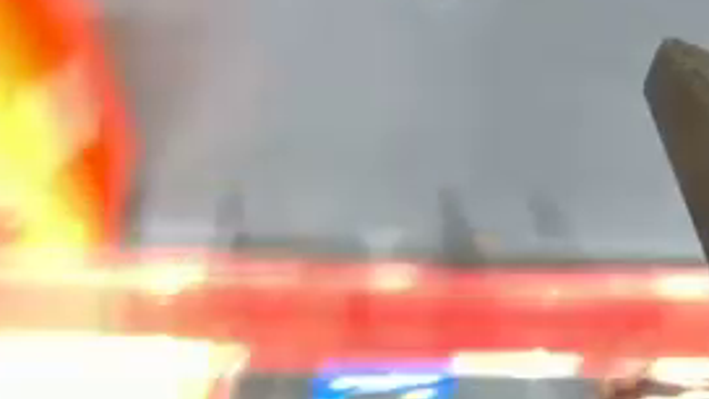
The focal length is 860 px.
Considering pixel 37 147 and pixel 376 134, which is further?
pixel 376 134

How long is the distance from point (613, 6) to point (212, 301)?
0.199 meters

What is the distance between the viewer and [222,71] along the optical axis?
0.324 m

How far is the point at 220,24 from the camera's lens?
334 mm

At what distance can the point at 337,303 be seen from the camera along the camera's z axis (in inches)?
11.69

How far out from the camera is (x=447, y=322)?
30.3cm

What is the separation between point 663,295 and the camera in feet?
0.993

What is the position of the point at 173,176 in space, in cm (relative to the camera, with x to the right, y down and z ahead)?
(-6.5, -0.8, 30.3)

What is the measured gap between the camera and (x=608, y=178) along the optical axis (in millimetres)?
318

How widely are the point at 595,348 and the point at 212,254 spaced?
0.136 meters

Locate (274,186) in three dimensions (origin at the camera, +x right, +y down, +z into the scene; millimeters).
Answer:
(-29, -5, 305)

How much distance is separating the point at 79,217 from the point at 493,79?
0.536 feet

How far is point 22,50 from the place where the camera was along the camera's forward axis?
0.636ft

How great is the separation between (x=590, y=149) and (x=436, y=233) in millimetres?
67

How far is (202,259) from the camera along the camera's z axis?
29.2 cm

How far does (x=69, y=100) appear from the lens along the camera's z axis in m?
0.227

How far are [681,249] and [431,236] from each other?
0.277 ft

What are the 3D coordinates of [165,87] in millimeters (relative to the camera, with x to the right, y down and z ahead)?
(-72, -43, 319)

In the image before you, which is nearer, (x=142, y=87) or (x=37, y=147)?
(x=37, y=147)

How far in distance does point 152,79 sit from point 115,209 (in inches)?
2.26

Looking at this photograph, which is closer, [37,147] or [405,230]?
[37,147]
